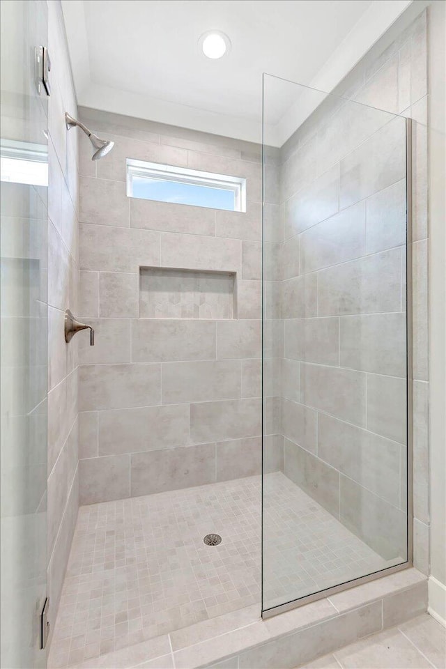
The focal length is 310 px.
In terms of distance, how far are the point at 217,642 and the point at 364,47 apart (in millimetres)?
2464

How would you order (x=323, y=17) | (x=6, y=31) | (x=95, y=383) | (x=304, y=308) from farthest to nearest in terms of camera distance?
1. (x=95, y=383)
2. (x=323, y=17)
3. (x=304, y=308)
4. (x=6, y=31)

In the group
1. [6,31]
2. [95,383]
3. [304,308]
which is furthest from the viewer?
[95,383]

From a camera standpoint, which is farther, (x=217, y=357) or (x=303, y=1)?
(x=217, y=357)

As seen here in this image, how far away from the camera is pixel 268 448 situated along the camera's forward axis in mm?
1135

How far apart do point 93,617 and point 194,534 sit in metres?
0.59

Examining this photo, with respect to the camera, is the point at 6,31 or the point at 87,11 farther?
the point at 87,11

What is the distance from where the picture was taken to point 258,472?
7.60ft

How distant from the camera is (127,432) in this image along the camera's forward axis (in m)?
2.03

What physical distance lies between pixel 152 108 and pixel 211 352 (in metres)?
1.65

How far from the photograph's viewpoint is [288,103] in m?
1.10

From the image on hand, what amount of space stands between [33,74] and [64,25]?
48.9 inches

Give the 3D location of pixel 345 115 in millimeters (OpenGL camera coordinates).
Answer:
(520, 927, -1328)

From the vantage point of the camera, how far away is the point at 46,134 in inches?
30.9

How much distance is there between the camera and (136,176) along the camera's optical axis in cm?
216

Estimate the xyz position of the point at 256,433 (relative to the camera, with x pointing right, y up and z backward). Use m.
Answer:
(0.25, -0.73, -2.31)

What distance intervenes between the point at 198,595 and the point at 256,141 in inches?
105

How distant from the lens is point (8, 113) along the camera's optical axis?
52 cm

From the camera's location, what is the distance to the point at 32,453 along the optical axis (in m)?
0.67

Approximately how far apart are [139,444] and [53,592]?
96 centimetres

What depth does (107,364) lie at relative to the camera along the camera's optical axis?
200 centimetres

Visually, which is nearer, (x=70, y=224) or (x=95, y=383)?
(x=70, y=224)

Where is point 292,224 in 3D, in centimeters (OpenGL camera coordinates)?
(27, 42, -120)
